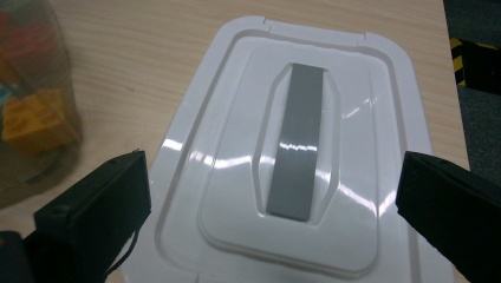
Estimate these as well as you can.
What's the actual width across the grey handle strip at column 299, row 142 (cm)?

About 2.4 cm across.

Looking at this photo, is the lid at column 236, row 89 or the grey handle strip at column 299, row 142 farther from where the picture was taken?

The lid, it's more distant.

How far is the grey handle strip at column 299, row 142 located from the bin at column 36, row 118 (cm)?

16.0 cm or so.

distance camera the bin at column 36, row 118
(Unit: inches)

6.0 in, roughly.

